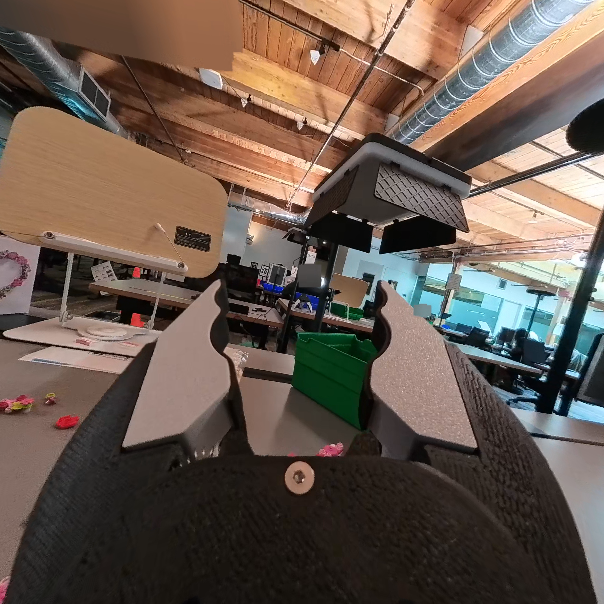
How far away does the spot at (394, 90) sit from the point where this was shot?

I'd say 300.5 centimeters.

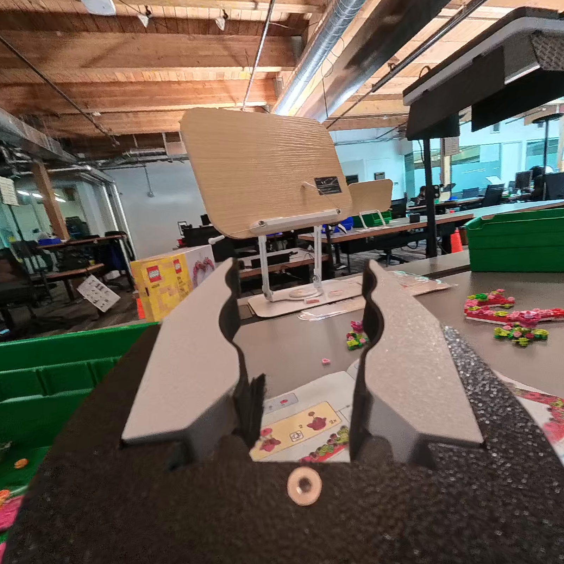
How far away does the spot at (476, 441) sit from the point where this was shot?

I'd say 5.6 centimeters.

